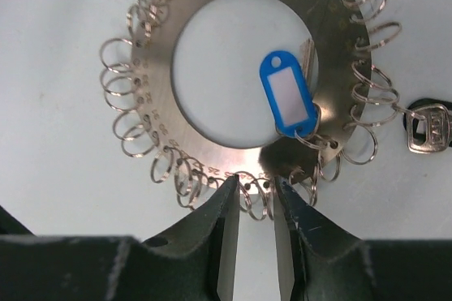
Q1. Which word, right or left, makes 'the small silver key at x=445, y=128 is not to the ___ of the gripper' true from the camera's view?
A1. left

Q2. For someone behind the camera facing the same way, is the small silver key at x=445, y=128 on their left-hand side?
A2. no

